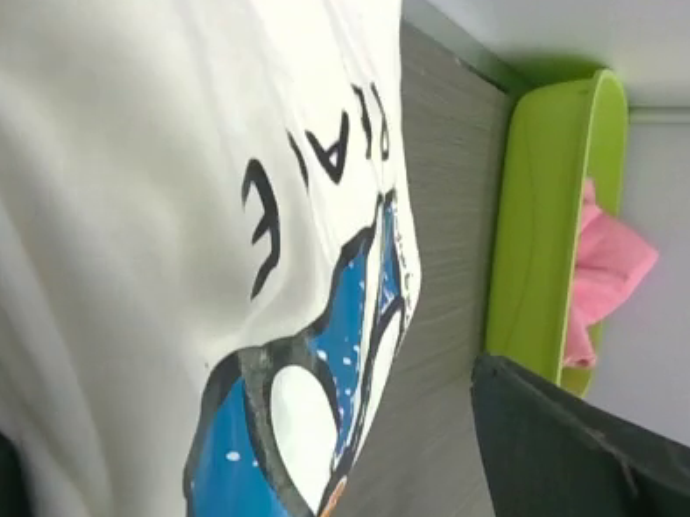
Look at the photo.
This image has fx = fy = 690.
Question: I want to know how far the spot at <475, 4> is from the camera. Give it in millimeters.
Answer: 504

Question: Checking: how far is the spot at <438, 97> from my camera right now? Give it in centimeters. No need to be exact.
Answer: 52

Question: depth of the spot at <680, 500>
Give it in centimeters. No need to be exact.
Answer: 7

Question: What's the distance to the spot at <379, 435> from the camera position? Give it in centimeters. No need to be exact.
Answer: 49

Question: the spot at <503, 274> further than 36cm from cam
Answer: Yes.

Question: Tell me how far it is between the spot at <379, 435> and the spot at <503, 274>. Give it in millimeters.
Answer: 247

